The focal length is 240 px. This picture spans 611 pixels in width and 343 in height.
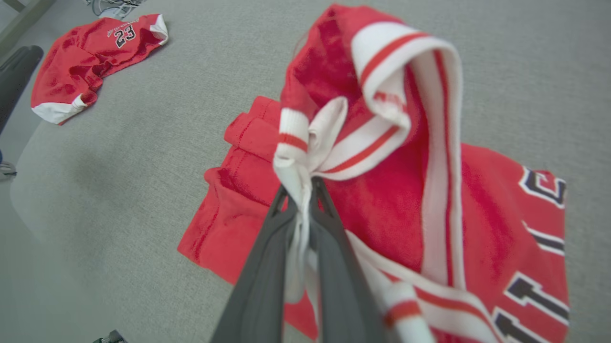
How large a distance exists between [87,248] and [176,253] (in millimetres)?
131

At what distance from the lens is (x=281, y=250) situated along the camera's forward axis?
7.1 centimetres

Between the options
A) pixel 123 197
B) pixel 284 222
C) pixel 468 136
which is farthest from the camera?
pixel 123 197

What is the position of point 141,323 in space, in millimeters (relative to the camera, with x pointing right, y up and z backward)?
(-148, -141, -203)

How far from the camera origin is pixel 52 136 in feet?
1.16

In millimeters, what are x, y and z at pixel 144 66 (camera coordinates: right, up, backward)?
(-236, 151, -338)

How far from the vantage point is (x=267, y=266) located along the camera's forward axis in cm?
6.6

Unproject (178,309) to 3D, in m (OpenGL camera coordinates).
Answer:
(-0.109, -0.123, -0.198)

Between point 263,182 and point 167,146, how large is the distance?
0.446ft

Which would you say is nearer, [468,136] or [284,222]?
[284,222]

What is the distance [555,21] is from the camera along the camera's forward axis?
0.665 feet

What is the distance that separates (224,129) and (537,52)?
295 millimetres

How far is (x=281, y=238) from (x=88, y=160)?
35.8 centimetres

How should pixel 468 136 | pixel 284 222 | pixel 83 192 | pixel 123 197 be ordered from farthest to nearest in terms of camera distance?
1. pixel 83 192
2. pixel 123 197
3. pixel 468 136
4. pixel 284 222

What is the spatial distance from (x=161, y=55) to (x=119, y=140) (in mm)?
144

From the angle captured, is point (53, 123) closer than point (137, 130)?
No

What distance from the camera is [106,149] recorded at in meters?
0.29

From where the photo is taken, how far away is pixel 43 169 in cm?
32.9

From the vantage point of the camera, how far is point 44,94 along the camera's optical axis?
34.0cm

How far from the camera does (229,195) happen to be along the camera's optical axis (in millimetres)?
193

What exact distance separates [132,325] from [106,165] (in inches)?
7.46

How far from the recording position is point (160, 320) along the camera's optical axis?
199 mm
